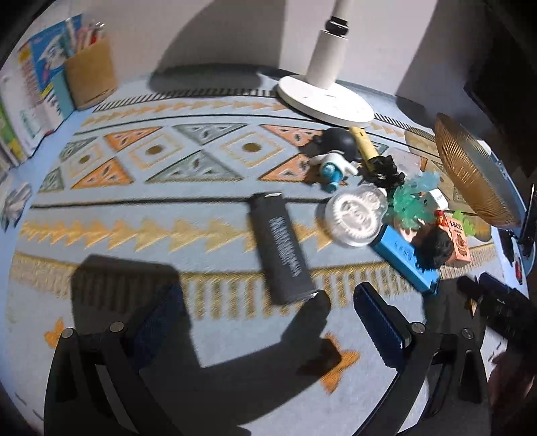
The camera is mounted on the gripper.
**I'm wondering whether the dark grey box is less wide than 0.01 m. (Y/N)**
N

**What's the distance between the dark grey box at (280, 247) and the cluttered patterned mat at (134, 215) in m?**
0.115

